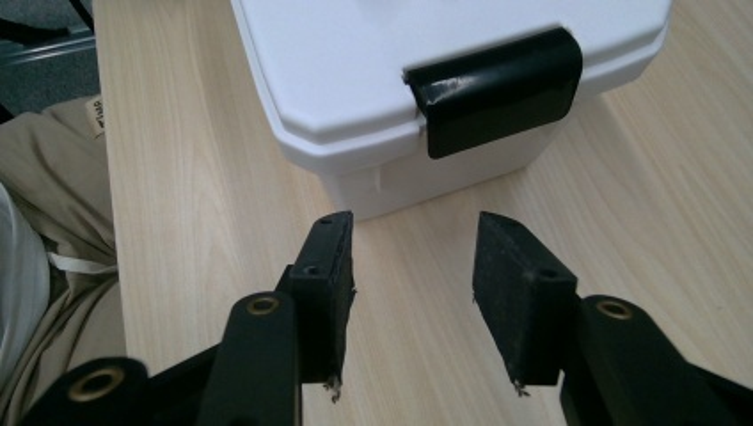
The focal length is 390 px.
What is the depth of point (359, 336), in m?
0.259
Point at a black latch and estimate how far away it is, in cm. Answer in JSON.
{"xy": [492, 89], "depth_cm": 14.9}
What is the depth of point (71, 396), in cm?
5.2
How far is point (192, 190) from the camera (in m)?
0.293
